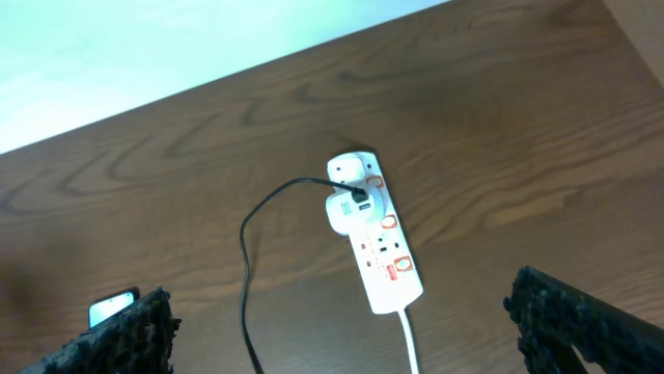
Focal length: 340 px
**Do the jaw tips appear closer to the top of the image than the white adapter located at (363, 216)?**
no

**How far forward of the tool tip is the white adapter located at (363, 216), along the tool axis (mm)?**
278mm

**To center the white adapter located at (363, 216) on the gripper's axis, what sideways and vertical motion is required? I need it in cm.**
right by 3.9cm; down by 12.9cm

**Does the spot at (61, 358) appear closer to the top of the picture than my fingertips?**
no

